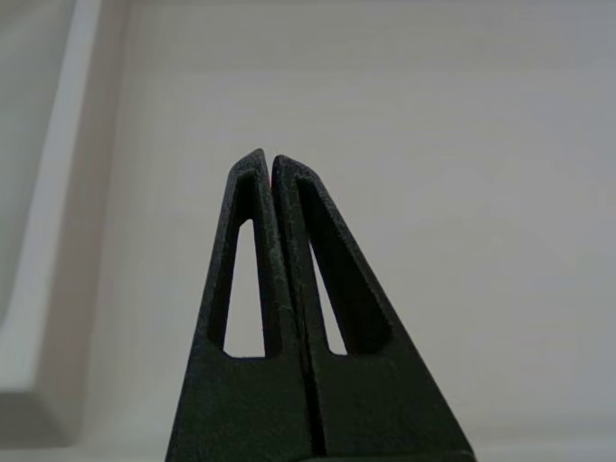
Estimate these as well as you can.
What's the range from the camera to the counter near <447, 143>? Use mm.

345mm.

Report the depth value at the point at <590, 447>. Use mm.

254mm.

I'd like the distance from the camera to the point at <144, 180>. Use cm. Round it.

31cm.

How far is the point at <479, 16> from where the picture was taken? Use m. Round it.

0.42m.

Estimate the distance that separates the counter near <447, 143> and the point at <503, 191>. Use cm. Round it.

4cm.

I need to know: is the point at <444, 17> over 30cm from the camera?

Yep.

